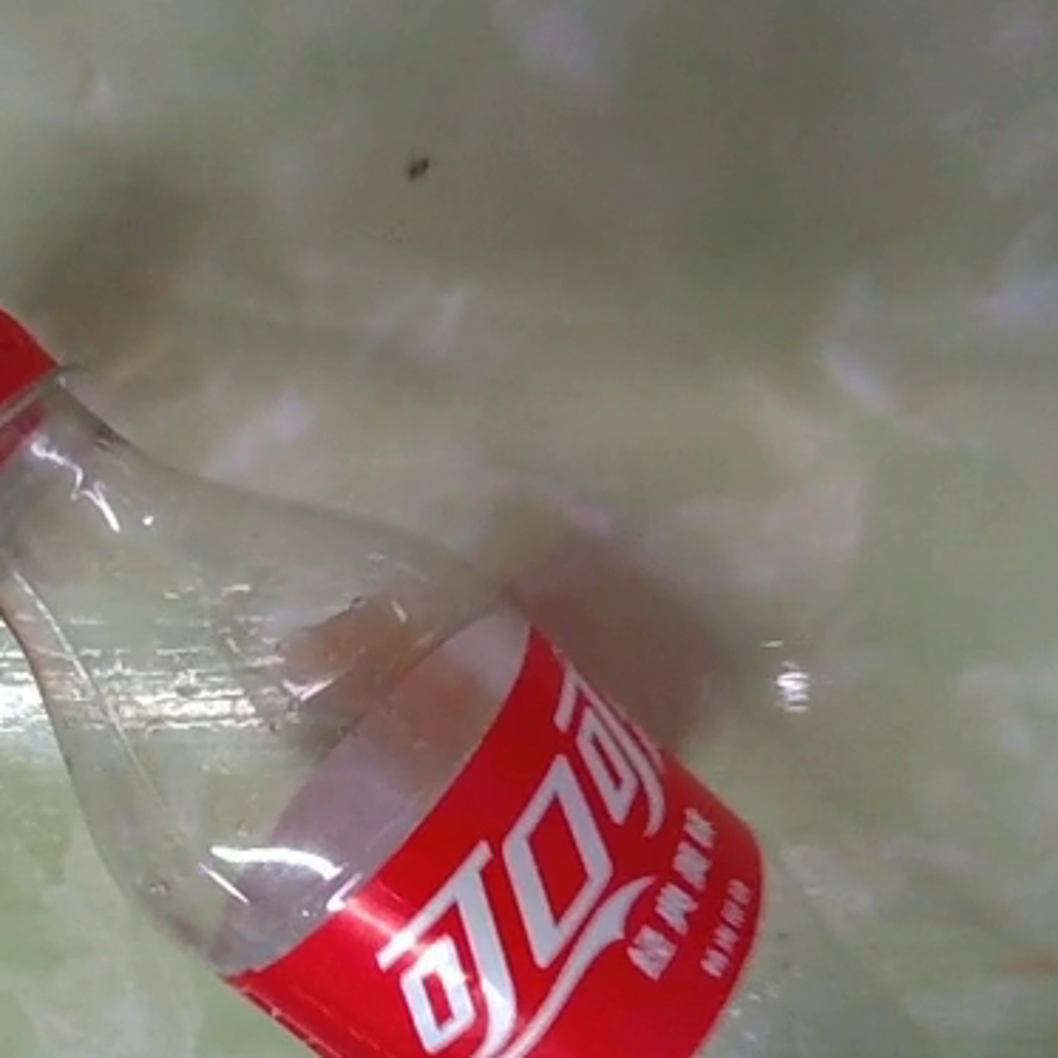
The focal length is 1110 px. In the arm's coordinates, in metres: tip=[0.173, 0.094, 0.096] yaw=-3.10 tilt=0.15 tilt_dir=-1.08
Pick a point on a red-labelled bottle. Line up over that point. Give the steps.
Red-labelled bottle: pixel (509, 928)
Spot straight below the gripper: (527, 791)
Error right in the picture ≈ -0.003 m
Error up in the picture ≈ -0.014 m
Picture right, in the arm's axes = (cos(yaw), sin(yaw)) = (cos(-3.10), sin(-3.10)) = (-0.999, -0.042)
Picture up, in the arm's axes = (-sin(yaw), cos(yaw)) = (0.042, -0.999)
Move = error right × picture right + error up × picture up = -0.003 × (-0.999, -0.042) + (-0.014) × (0.042, -0.999) = (0.002, 0.014) m
Goal = tip + move = (0.173, 0.094) + (0.002, 0.014) = (0.175, 0.108) m
Length of the move = √(0.002² + 0.014²) = 0.014 m
Lined up before the move (within 0.02 m)? 0.014 < 0.02, so yes
